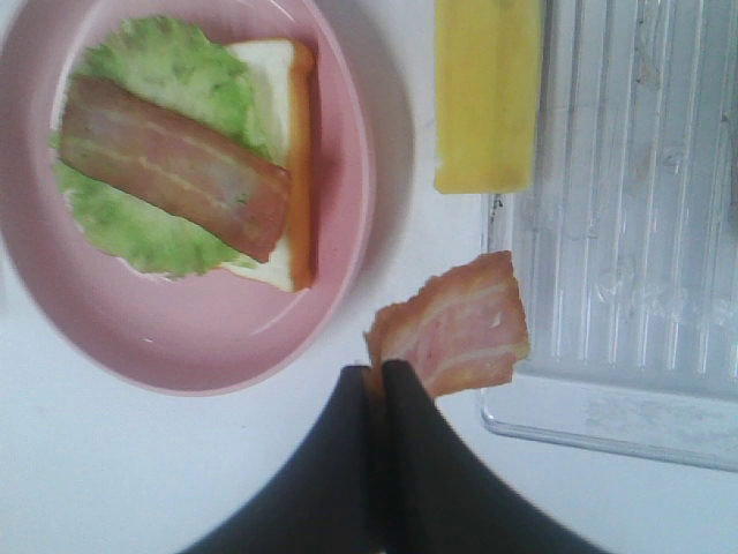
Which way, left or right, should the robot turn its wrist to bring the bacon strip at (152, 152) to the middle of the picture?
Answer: left
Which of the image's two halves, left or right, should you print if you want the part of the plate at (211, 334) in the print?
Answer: left
